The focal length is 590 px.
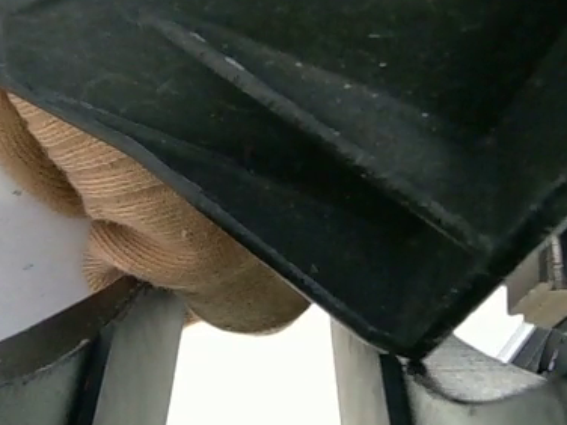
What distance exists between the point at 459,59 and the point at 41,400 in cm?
5.6

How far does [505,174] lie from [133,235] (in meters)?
0.071

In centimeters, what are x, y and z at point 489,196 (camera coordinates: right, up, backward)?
(2.3, 0.2, -6.7)

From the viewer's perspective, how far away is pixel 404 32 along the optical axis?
6.2cm

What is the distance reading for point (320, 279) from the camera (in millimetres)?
81

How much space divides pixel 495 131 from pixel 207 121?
35mm

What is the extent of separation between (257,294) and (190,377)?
0.072 m

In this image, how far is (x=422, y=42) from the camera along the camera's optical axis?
6.2cm

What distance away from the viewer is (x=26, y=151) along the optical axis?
111 mm

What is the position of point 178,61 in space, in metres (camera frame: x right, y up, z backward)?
(-0.013, 0.018, -0.070)

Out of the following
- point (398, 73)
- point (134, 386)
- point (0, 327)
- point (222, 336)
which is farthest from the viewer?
point (222, 336)

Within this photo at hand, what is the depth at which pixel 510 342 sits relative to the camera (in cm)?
42.7

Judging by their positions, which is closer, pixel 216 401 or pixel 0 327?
pixel 0 327

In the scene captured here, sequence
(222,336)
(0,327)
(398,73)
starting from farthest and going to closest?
(222,336)
(0,327)
(398,73)

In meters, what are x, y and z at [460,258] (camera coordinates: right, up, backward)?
(0.021, -0.005, -0.070)

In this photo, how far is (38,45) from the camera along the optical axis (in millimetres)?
74

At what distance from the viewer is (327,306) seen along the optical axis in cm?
8.2

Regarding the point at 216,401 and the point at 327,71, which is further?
the point at 216,401

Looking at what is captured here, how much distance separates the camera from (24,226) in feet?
0.405

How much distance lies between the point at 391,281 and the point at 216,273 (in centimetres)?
4.2

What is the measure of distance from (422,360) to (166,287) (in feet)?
0.172

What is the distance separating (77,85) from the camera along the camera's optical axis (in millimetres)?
77

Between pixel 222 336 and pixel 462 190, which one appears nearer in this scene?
pixel 462 190
